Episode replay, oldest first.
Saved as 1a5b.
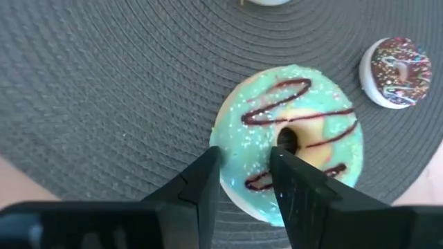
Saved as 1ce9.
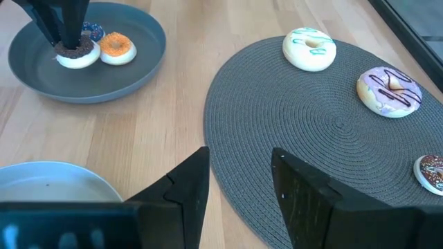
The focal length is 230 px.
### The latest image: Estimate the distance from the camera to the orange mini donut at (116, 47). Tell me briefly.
Around 31.1 cm.

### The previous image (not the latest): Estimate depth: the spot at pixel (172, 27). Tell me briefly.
I'd say 12.6 cm.

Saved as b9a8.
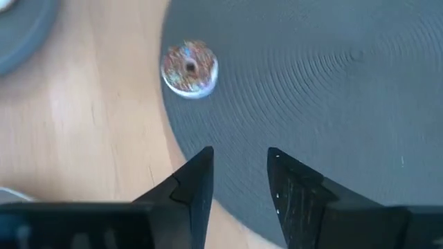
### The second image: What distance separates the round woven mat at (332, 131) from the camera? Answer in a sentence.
The camera is 29.5 cm from the round woven mat at (332, 131).

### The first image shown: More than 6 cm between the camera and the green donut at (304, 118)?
yes

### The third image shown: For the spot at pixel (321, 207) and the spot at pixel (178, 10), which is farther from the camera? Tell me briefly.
The spot at pixel (178, 10) lies farther out.

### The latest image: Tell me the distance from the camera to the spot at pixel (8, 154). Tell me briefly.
Somewhere near 19.0 cm.

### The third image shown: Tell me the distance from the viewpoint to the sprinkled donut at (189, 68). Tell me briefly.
19.5 cm.

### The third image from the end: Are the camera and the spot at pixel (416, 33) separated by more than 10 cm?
yes

